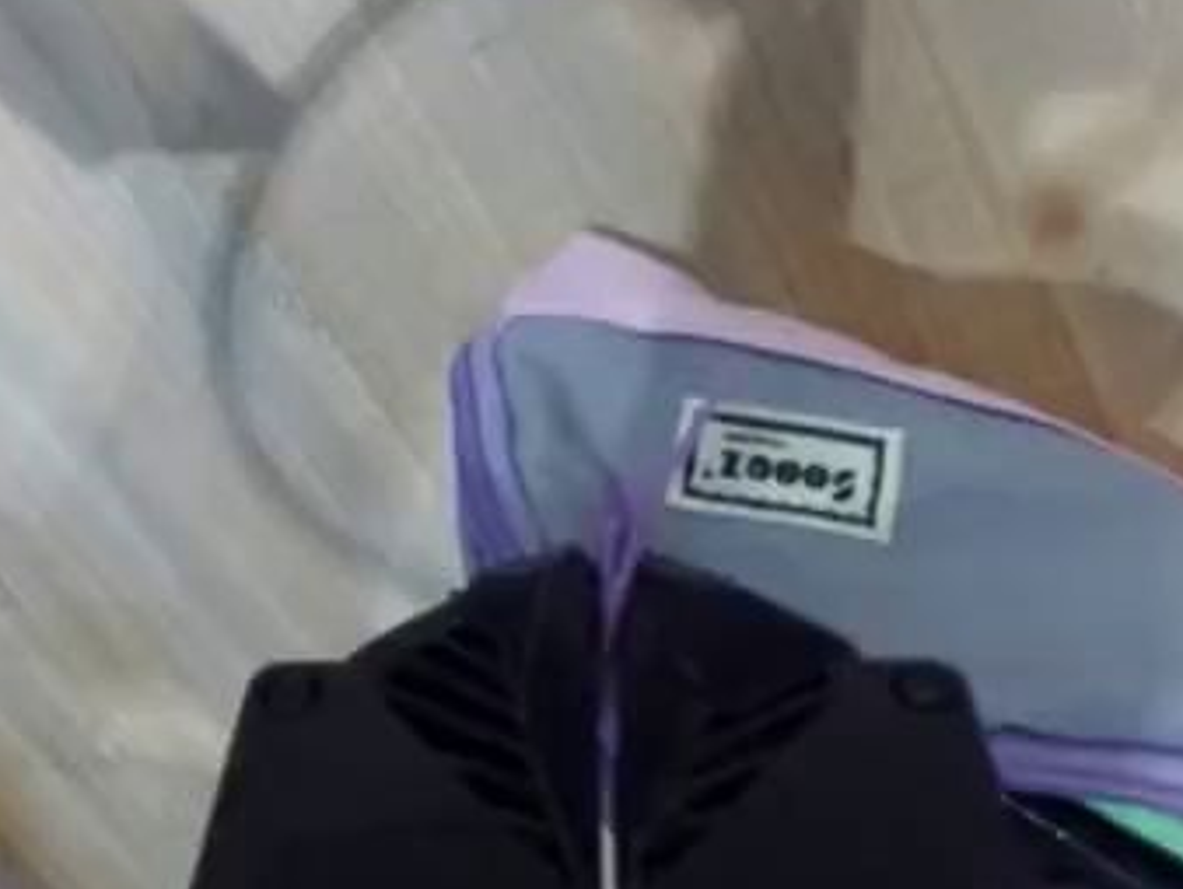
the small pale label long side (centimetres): 3.6
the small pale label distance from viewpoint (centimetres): 22.2
